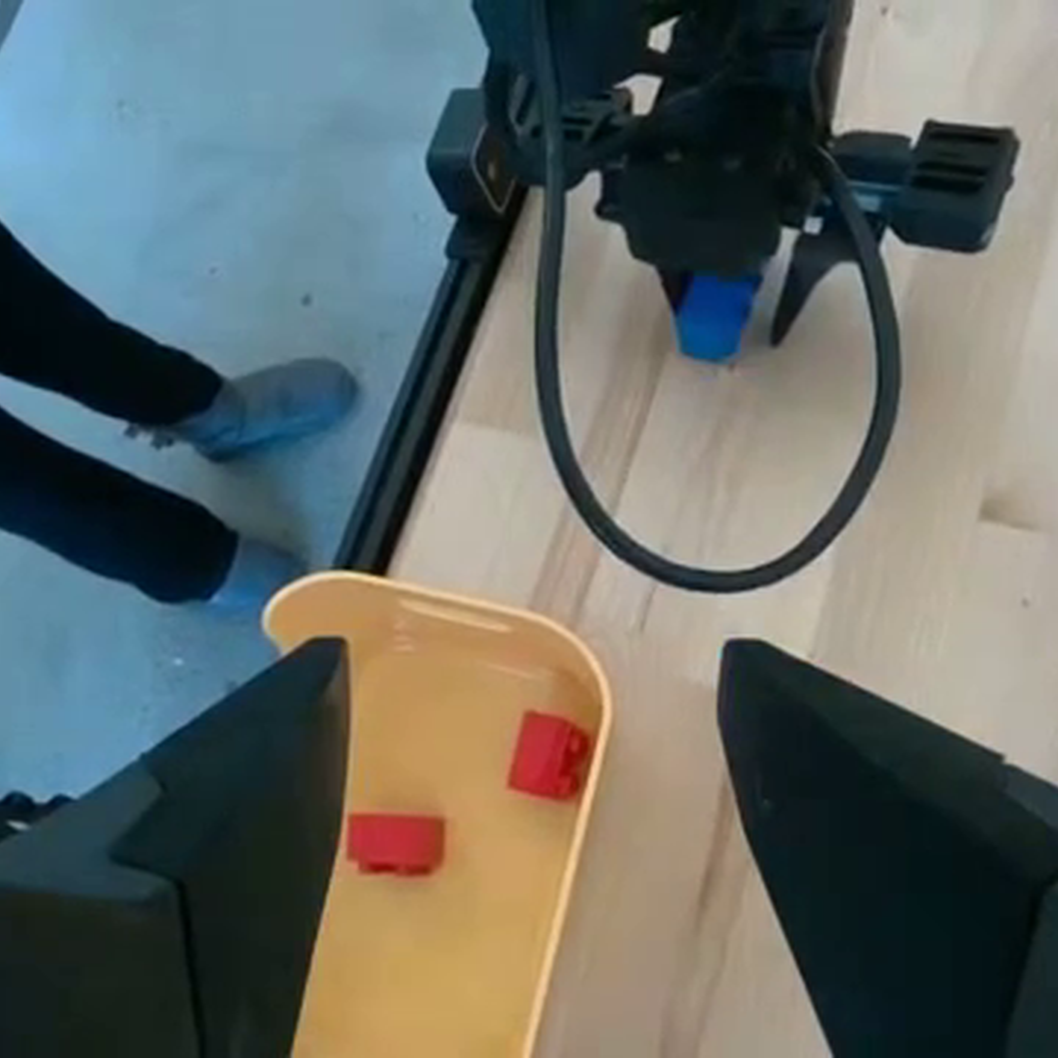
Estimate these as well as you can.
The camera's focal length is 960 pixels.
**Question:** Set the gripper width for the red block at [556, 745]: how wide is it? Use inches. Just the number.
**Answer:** 1.1

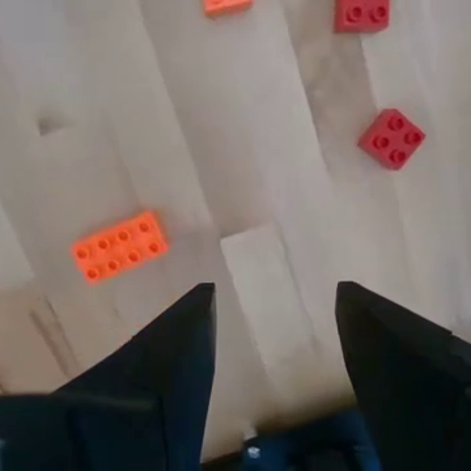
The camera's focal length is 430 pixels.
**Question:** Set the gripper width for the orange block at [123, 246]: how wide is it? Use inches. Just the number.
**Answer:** 1.3

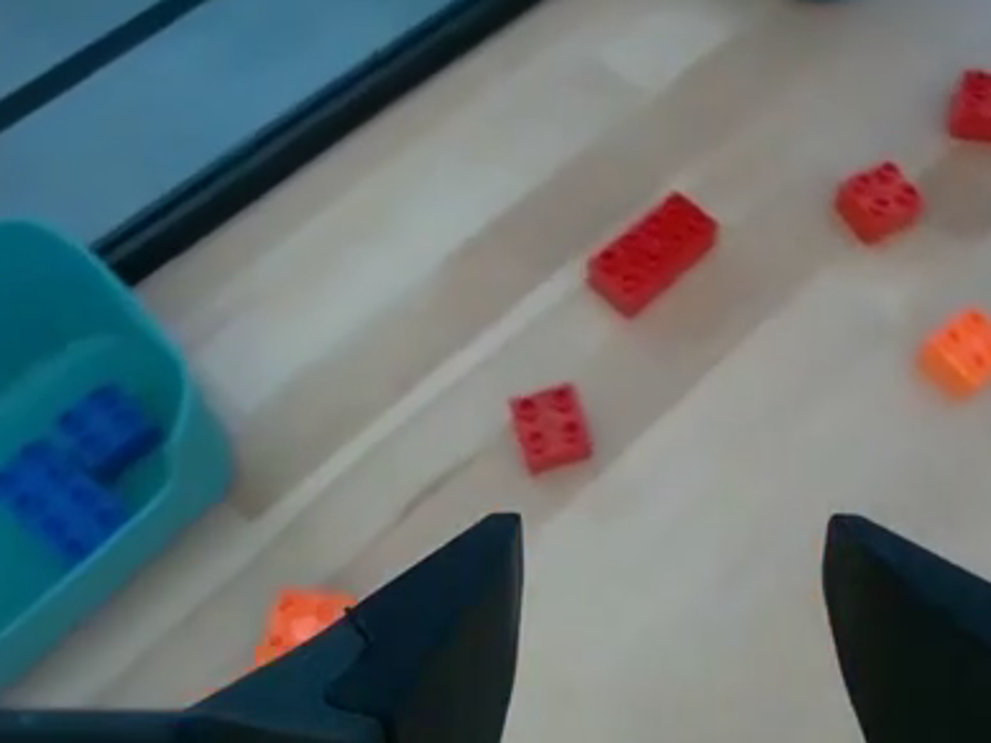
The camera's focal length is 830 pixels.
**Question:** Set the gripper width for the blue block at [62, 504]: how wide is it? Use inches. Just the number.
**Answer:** 1.1

